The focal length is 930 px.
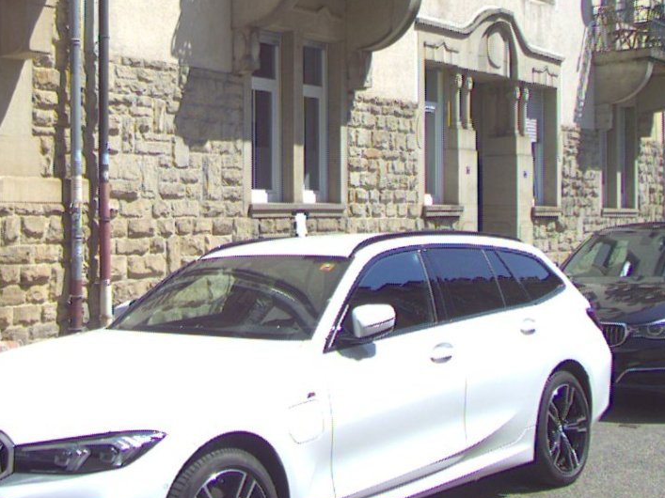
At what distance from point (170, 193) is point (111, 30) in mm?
1755

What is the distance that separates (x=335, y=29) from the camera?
12067 mm

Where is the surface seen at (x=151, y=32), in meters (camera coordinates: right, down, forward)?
(-1.84, -2.16, 9.43)

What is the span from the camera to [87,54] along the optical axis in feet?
28.4

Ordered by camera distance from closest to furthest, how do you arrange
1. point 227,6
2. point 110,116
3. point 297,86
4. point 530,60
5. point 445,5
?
point 110,116
point 227,6
point 297,86
point 445,5
point 530,60

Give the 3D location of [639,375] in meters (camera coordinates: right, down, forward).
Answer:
(2.25, 0.92, 7.95)

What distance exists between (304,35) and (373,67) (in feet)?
3.99

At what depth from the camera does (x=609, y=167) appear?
19.9 metres

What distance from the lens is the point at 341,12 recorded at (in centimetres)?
1211

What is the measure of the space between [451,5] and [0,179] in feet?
28.3

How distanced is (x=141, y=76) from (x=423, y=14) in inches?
223

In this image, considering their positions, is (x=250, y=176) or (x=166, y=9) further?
(x=250, y=176)

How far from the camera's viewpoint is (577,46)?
721 inches

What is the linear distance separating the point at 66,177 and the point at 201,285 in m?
3.87

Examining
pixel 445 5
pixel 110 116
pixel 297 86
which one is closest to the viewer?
pixel 110 116

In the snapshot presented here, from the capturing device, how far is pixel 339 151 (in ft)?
40.6

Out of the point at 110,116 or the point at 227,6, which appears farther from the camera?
the point at 227,6

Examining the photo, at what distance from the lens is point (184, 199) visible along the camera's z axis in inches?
389

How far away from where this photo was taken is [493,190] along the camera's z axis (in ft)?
55.2

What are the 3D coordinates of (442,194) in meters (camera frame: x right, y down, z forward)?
(1.57, -0.82, 14.94)

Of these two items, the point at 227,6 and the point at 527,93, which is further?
the point at 527,93

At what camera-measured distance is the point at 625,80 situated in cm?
1896

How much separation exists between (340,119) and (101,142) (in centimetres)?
424
